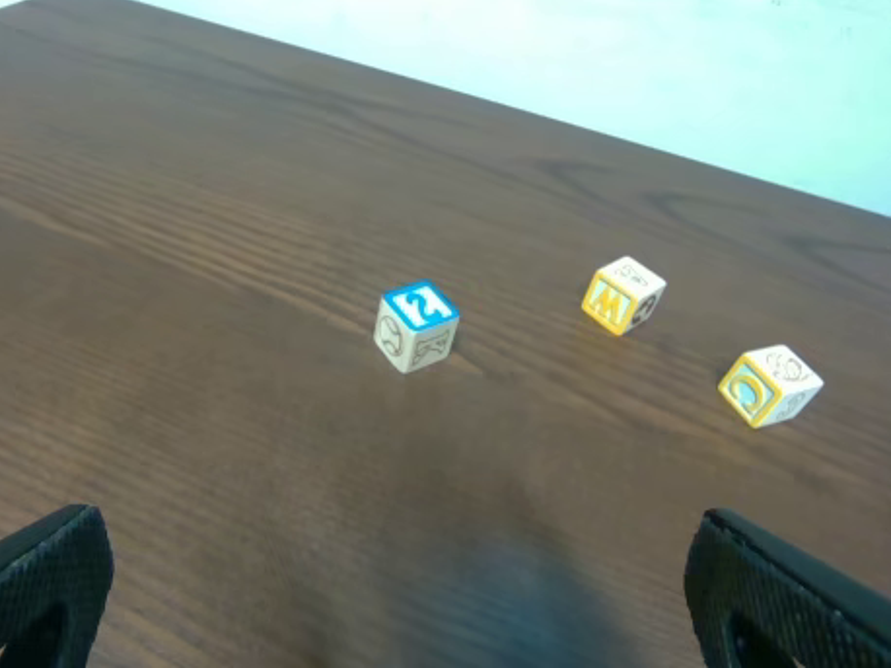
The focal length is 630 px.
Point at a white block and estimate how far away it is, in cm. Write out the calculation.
Position in the image: (625, 289)
Endpoints: (602, 323), (642, 266)
Size in pixels = √((642 − 602)² + (323 − 266)²) = 70 px
Real size ≈ 4.0 cm
Depth = focal length × real size / size in pixels = 630 × 4.0 / 70 = 36.0 cm
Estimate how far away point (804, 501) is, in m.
0.299
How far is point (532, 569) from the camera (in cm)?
25.1
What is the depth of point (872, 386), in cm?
37.0
